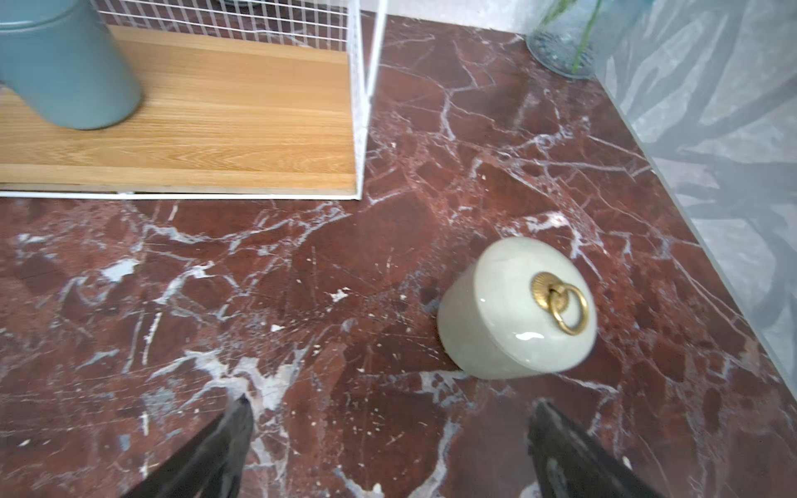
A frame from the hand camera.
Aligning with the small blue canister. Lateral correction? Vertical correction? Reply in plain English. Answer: Needs 22.7 cm to the left and 10.8 cm up to point at the small blue canister.
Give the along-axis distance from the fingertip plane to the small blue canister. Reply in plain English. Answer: 16.2 cm from the fingertips.
